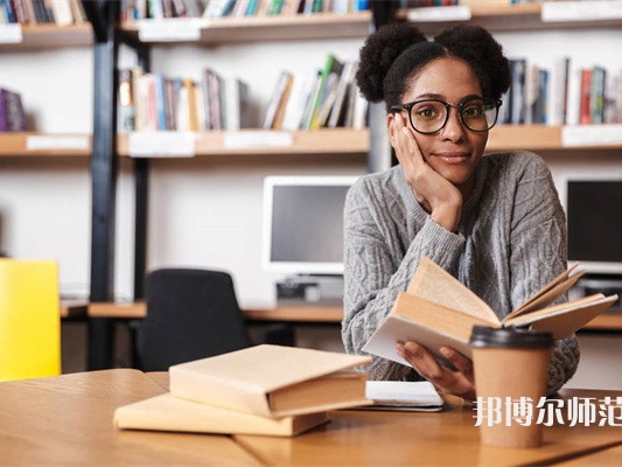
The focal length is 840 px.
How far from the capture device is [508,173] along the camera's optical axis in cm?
157

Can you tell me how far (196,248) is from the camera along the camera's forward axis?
11.5 ft

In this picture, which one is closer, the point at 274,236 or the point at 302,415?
the point at 302,415

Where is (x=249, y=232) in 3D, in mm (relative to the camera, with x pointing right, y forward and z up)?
(-255, 3456, 2)

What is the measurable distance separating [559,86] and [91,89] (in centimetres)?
191

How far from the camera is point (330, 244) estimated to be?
3.14 meters

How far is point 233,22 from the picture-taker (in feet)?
10.2

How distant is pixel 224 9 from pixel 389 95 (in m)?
1.70

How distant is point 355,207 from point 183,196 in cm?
198

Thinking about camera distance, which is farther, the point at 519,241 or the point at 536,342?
the point at 519,241

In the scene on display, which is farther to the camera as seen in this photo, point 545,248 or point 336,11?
point 336,11

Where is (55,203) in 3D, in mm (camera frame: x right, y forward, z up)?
(-1098, 3617, 128)

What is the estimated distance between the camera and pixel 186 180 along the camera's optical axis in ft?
11.5

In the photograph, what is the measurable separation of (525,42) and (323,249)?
3.64 ft

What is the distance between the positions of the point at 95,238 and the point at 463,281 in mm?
1990

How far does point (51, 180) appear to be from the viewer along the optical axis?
11.9 ft

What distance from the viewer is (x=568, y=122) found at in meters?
2.95

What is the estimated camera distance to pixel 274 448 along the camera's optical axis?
0.87m

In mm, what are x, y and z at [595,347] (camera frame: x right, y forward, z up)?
(1094, 3210, -437)

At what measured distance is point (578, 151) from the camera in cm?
319

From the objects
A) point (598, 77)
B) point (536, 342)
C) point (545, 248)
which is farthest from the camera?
point (598, 77)

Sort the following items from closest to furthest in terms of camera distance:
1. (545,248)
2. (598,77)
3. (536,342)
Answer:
(536,342), (545,248), (598,77)

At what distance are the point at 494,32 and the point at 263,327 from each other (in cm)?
144
